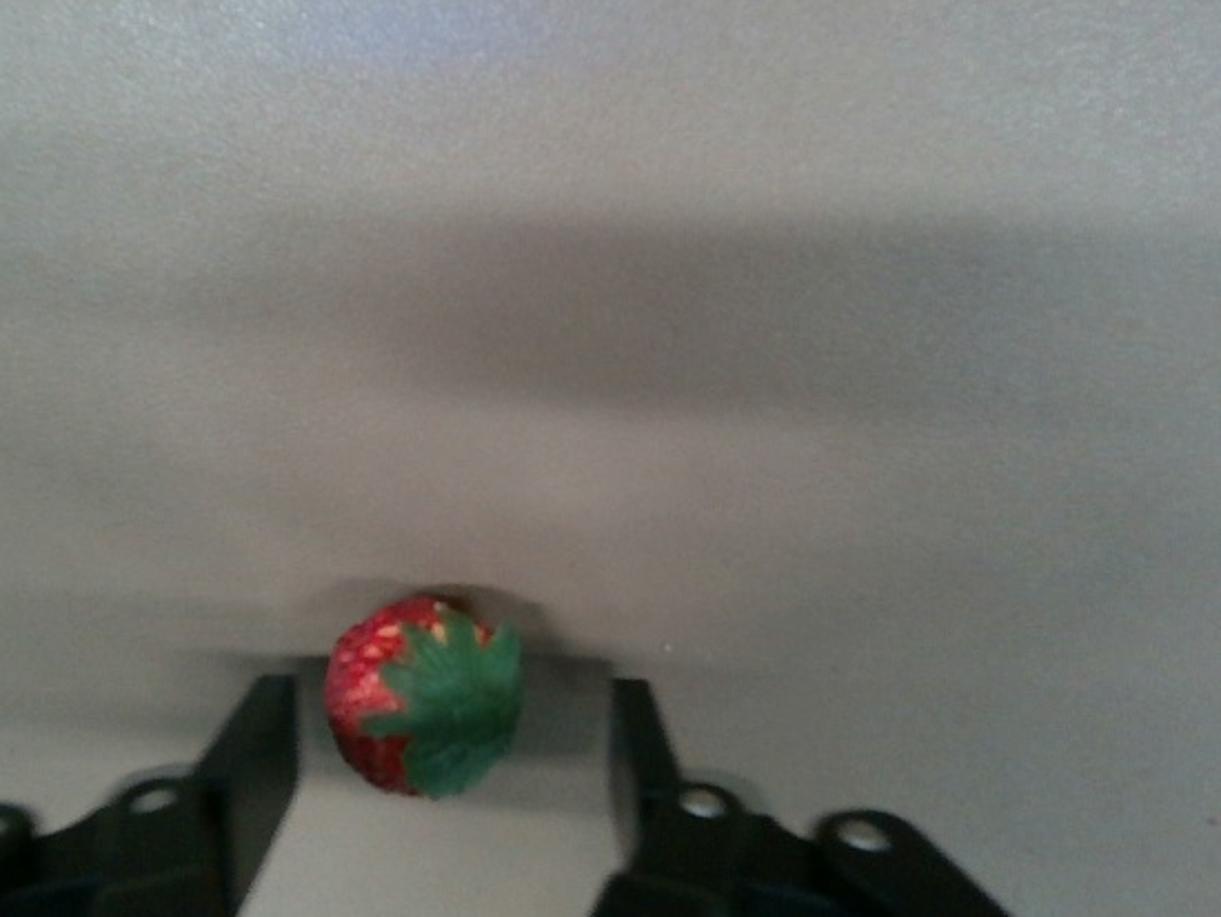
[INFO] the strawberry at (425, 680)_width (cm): 3
